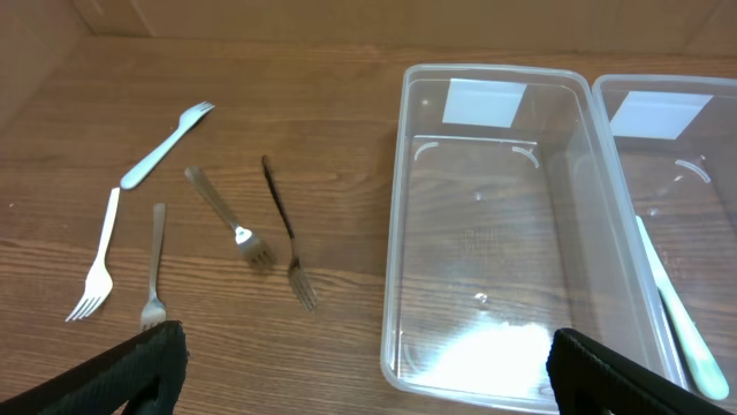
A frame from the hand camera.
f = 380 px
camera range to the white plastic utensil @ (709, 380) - 0.313 m.
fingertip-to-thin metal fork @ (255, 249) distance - 0.321 m.
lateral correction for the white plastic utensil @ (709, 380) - Right.
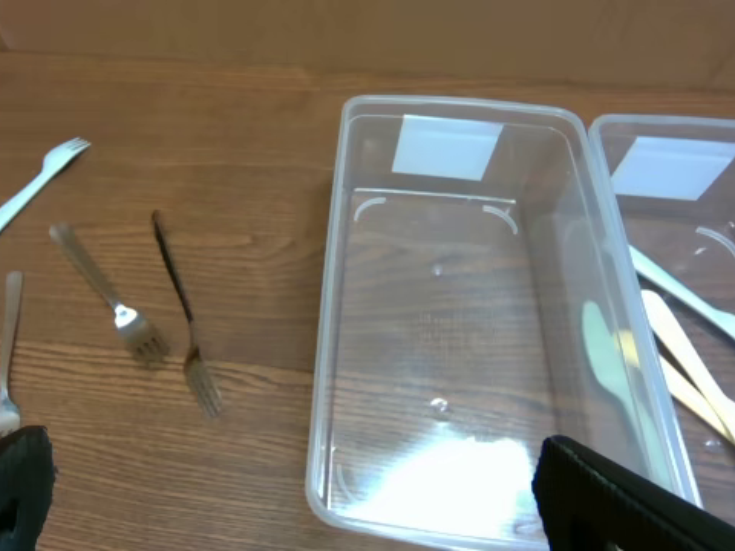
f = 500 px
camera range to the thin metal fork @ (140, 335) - 0.393 m.
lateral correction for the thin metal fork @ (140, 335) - Left.
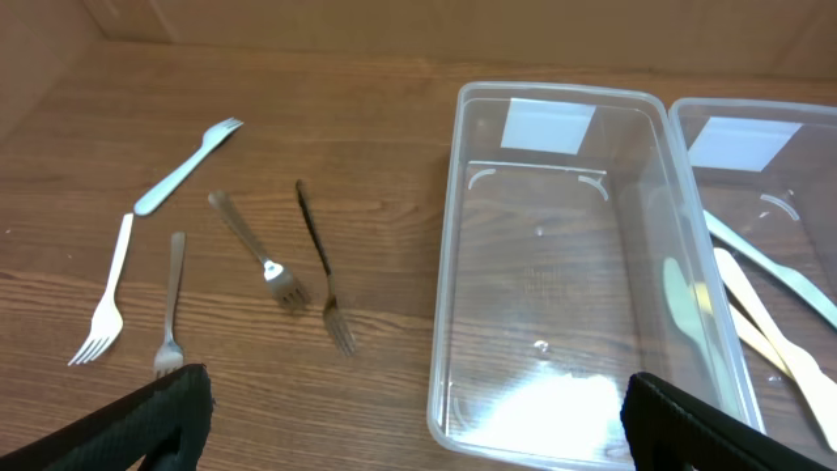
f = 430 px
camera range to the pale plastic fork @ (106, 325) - 0.374 m.
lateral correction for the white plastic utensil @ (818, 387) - Right.
